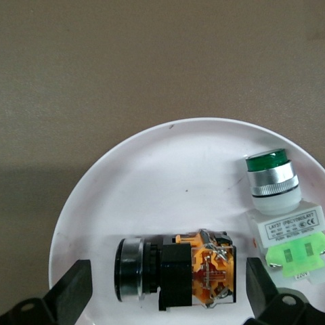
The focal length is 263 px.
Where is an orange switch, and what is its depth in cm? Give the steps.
Location: (185, 274)
Endpoints: (114, 272), (235, 267)
Span in pixels = sqrt((235 - 114)^2 + (272 - 267)^2) = 121 px
Real span: about 6.6 cm
Distance from the camera = focal length * real span / span in pixels = 263 * 6.6 / 121 = 14.3 cm
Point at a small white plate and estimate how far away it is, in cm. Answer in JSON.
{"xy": [170, 168], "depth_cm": 16.6}
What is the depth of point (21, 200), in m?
0.170
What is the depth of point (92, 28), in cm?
16.5
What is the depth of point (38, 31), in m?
0.165
